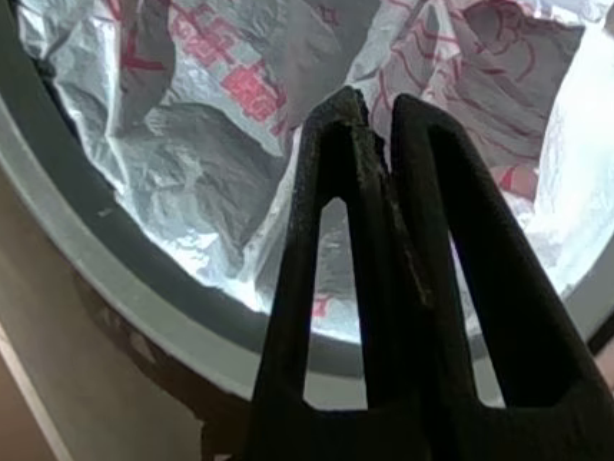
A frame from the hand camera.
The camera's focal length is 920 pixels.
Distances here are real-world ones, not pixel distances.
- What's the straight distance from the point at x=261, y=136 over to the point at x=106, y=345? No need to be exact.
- 0.73 metres.
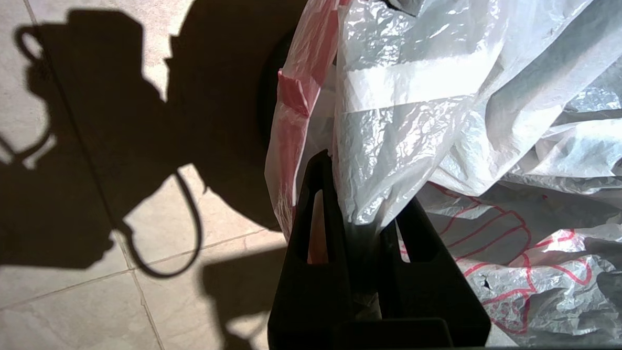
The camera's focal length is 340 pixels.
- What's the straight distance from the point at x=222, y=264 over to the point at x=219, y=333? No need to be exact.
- 0.09 metres.
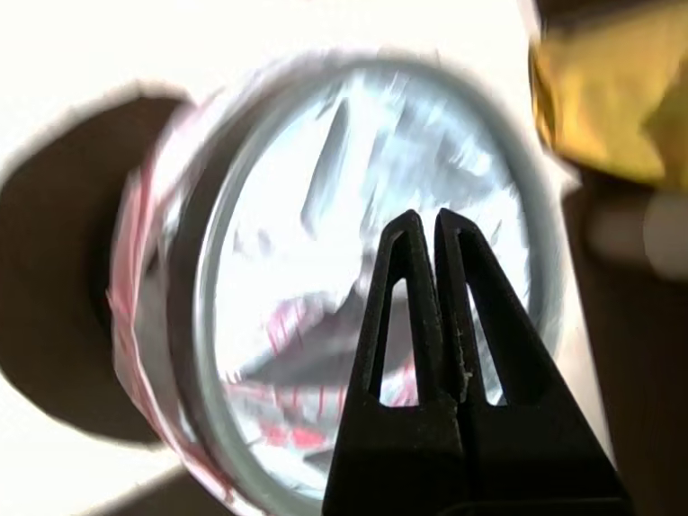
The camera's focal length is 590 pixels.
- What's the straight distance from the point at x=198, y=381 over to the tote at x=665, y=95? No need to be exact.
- 0.71 metres.
